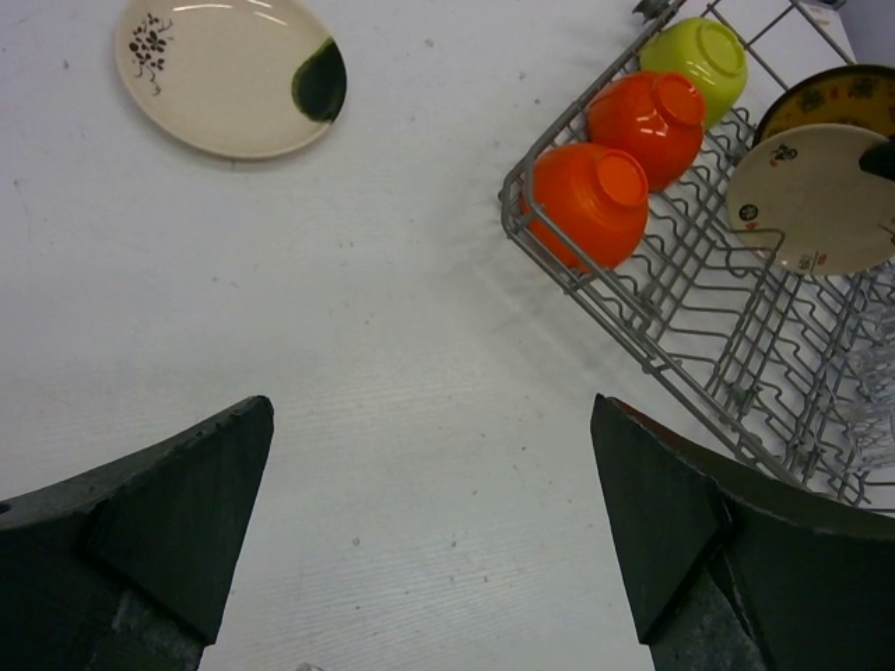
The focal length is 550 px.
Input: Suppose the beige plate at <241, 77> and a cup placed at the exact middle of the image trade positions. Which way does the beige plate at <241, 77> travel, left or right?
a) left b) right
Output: b) right
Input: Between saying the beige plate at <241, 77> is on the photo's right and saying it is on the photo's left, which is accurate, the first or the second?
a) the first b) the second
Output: b) the second
